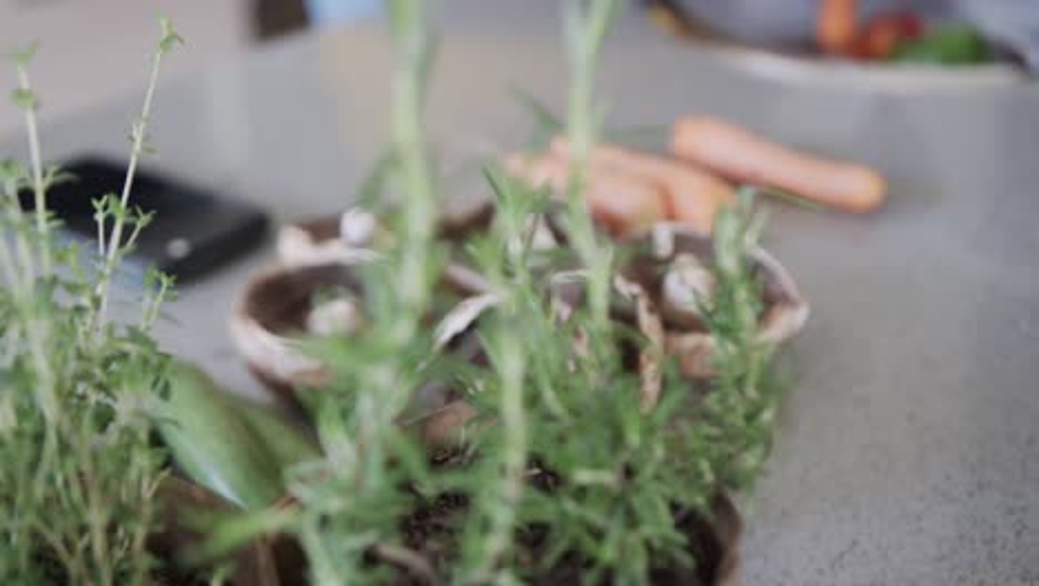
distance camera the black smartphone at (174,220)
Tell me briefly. The camera is 983 mm from the black smartphone at (174,220).
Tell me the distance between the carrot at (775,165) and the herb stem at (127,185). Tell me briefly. Somewhere around 502 mm.
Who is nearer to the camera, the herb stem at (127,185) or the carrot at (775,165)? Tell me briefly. That would be the herb stem.
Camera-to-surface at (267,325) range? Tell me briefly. 814 mm from the camera.
